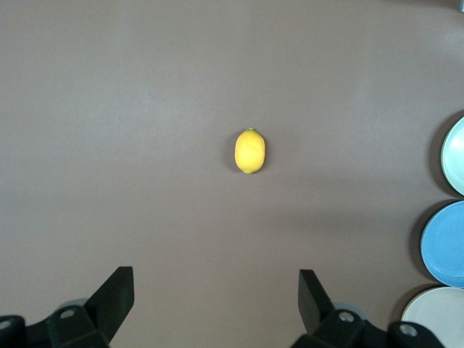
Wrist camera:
The lemon has a width of 5.9 centimeters.
Taking its longest dimension, the lemon measures about 9.0 centimeters.
The camera depth at the lemon is 55.4 centimeters.
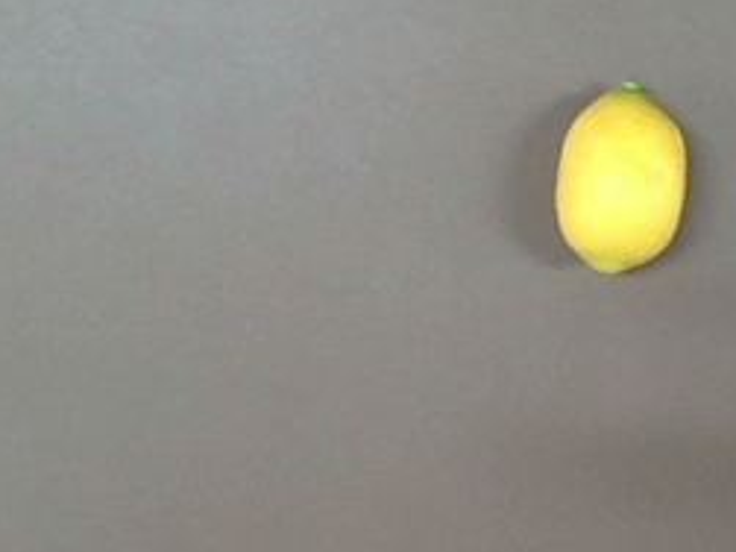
The camera depth at the lemon is 53.5 centimeters.
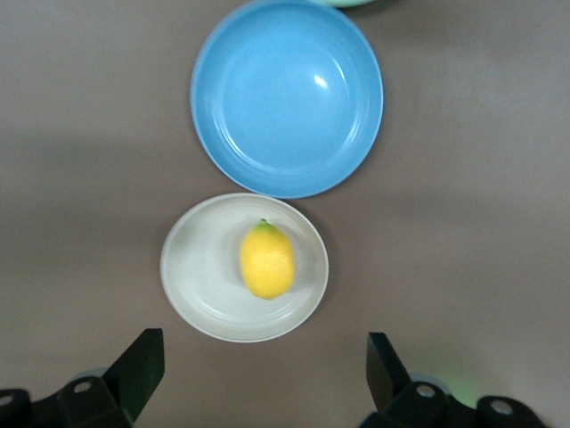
The camera depth at the lemon is 36.7 centimeters.
